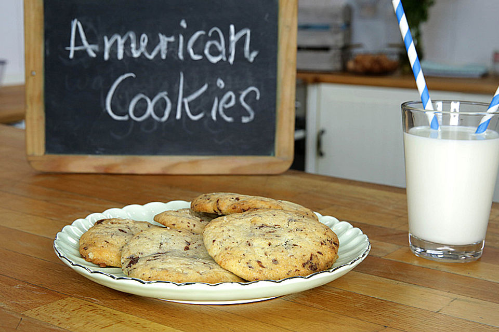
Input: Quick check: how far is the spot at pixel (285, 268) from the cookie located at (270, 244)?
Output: 0.020 meters
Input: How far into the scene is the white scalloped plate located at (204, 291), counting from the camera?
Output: 0.543 meters
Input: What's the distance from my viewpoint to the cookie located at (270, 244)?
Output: 0.569 meters
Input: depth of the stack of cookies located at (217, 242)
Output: 0.570 meters
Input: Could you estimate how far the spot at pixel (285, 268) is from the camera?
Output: 0.559 meters
